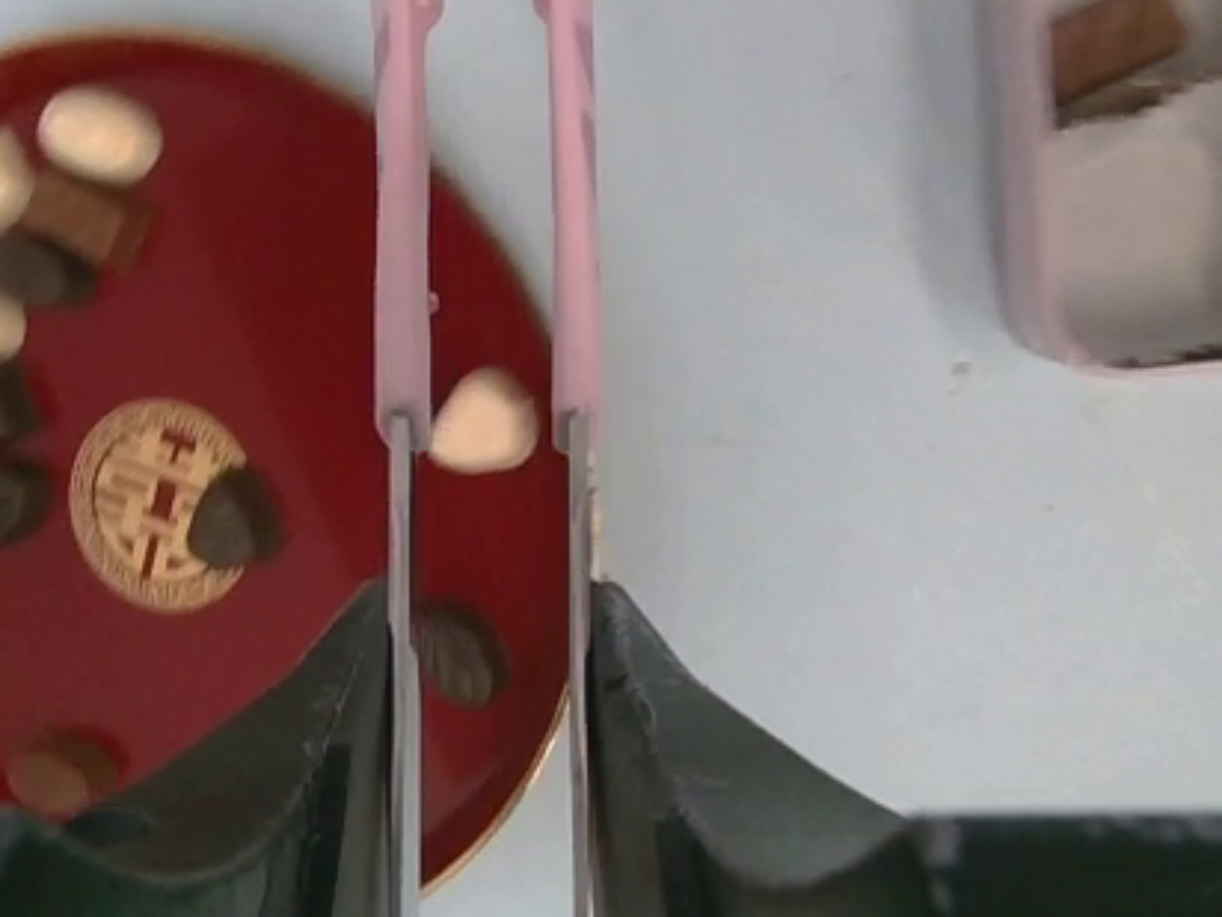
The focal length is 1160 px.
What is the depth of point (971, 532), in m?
0.329
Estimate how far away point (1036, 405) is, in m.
0.320
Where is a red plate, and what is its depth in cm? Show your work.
Position in the image: (238, 319)
Opposite edges: (52, 42), (72, 727)
Span in pixels = sqrt((72 - 52)^2 + (727 - 42)^2) = 685 px
True span: about 23.0 cm
Distance from the camera = focal length * true span / span in pixels = 1160 * 23.0 / 685 = 38.9 cm
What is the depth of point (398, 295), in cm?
14.2
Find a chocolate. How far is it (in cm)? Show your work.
Position in the image: (1113, 37)
Opposite edges: (1094, 0), (1128, 76)
Span in pixels = sqrt((1128 - 1094)^2 + (76 - 0)^2) = 83 px
True span: about 2.1 cm
Distance from the camera = focal length * true span / span in pixels = 1160 * 2.1 / 83 = 29.3 cm
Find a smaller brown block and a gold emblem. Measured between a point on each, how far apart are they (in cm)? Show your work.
Smaller brown block: at (238, 532), depth: about 36.4 cm
Gold emblem: at (152, 458), depth: about 38.4 cm
Difference in the image plane: about 4.1 cm
Depth difference = 38.4 - 36.4 = 2.0 cm
Straight-line distance = sqrt(difference in the image plane^2 + depth difference^2) = sqrt(4.1^2 + 2.0^2) = 4.6 cm
